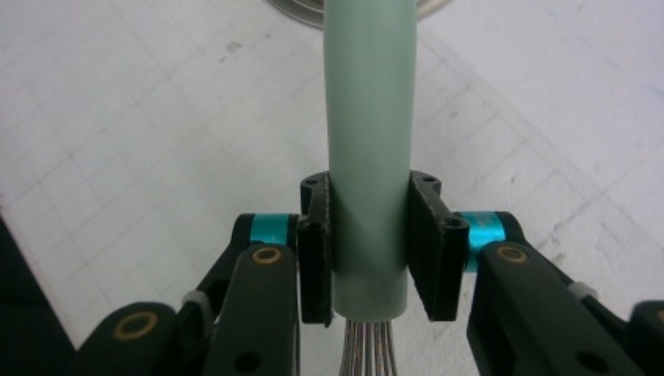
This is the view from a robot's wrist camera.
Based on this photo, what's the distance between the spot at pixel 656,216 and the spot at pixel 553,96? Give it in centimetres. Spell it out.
seven centimetres
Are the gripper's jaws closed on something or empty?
Closed on a handle
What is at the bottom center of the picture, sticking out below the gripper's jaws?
A bundle of metal wires
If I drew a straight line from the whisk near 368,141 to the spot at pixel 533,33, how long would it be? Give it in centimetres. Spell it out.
fifteen centimetres
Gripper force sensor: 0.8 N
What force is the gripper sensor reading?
0.8 N
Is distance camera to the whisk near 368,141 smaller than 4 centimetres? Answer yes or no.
no
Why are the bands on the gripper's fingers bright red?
The bands on the gripper's fingers aren't red; they are a shiny teal blue.
